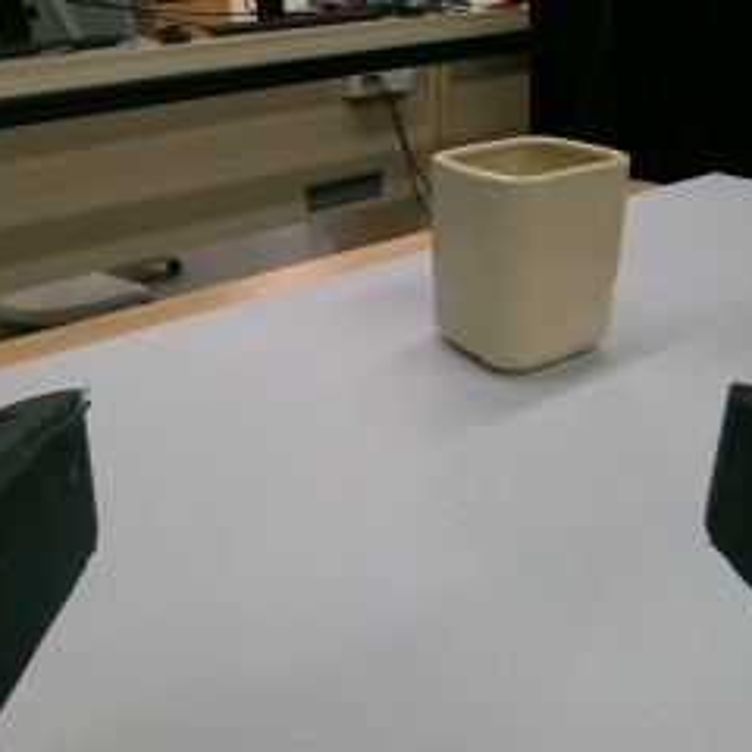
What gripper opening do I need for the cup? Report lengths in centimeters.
About 9.6 centimetres.
